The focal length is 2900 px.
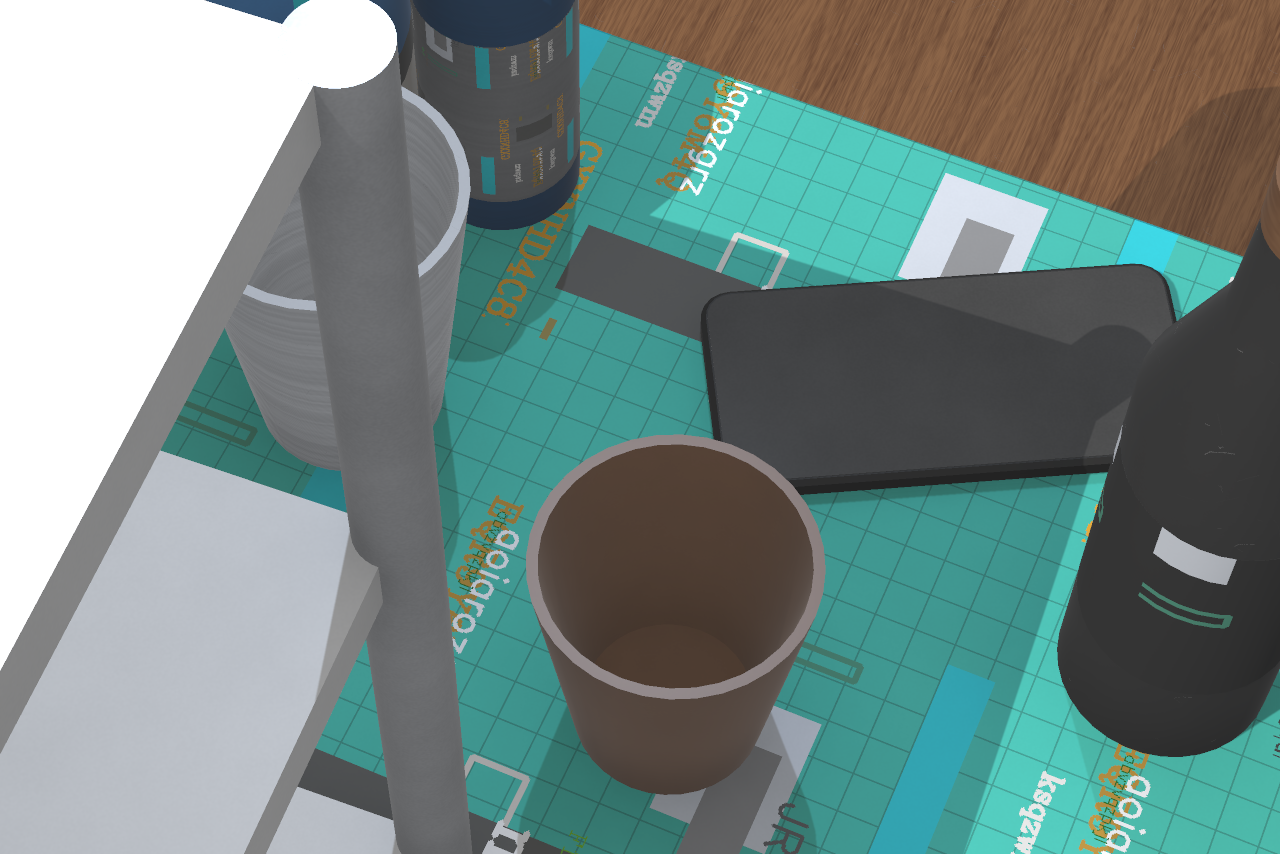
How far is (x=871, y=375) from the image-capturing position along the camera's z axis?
2.803ft

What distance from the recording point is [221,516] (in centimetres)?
62.6

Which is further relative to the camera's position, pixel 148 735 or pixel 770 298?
pixel 770 298

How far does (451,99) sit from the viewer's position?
2.750 ft

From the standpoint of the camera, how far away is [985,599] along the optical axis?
2.711ft

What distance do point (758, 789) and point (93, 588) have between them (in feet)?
0.79

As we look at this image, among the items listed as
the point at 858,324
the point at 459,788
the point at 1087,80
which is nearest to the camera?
the point at 459,788

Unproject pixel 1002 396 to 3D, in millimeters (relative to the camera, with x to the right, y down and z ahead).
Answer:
(106, -9, 851)

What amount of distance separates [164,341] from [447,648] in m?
0.23

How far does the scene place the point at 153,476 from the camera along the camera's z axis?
0.63 metres

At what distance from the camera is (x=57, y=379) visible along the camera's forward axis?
447 millimetres

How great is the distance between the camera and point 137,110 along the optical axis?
47.3 cm

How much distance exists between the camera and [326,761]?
798 mm

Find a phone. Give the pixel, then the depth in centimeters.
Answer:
[932,374], 85.5 centimeters

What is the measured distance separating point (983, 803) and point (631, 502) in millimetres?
130

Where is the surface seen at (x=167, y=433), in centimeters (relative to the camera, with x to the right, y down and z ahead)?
(-7.5, 0.1, 46.0)

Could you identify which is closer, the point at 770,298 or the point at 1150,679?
the point at 1150,679

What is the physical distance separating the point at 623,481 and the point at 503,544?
83 mm
